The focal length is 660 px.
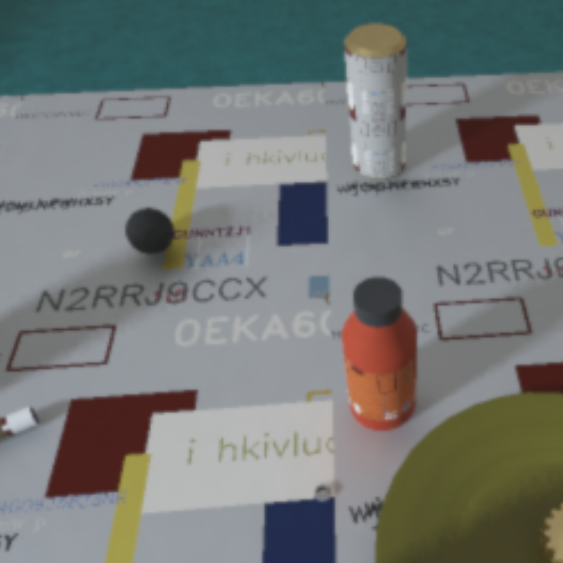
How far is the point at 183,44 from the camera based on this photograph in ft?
8.976

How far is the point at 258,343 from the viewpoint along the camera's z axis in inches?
21.14

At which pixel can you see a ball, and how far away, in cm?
(149, 231), 59.5 cm

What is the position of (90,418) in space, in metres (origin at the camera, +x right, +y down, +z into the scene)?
(-0.135, 0.100, 0.512)

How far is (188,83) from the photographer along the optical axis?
253.8 cm

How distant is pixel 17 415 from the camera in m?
0.505

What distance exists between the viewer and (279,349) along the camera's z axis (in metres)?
0.529

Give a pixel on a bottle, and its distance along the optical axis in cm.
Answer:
(379, 356), 40.4 cm

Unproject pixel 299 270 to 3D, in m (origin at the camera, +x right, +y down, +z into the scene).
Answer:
(0.018, -0.010, 0.586)

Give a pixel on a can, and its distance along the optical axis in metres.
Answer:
[377,99], 0.590 metres

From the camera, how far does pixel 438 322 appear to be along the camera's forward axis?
0.525 m

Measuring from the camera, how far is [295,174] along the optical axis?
2.226 feet

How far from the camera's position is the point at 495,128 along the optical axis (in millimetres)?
693
